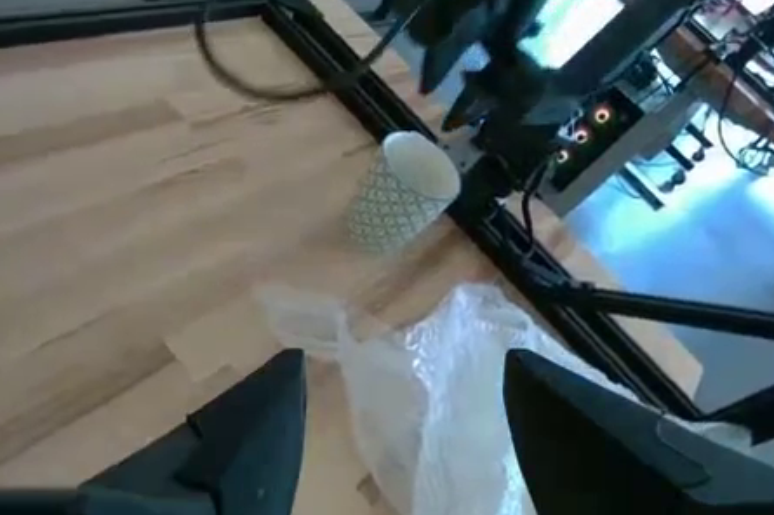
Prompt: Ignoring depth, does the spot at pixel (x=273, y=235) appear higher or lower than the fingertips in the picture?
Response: higher

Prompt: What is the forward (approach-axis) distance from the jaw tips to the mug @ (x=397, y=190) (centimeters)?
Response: about 41.5 centimeters

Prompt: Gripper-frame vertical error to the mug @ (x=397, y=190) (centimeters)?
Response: down by 4.3 centimeters

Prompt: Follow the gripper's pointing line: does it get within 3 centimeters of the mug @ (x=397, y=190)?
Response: no

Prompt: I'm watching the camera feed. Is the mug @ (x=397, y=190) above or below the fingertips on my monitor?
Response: above

